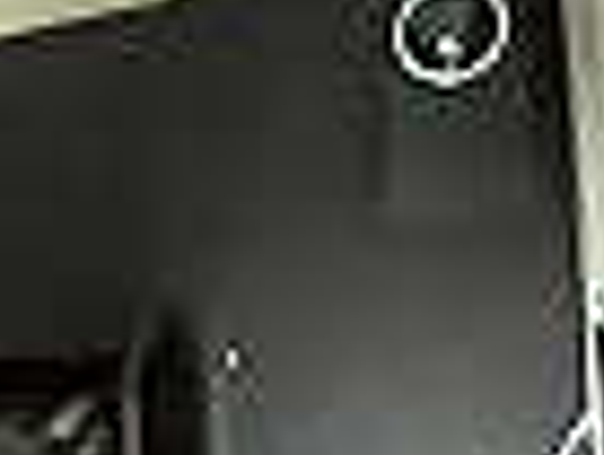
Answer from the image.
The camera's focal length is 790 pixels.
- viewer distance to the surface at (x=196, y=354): 43.6 centimeters
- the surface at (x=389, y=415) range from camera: 41.6 centimeters
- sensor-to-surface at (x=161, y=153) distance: 45.3 centimeters
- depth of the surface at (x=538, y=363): 40.5 centimeters
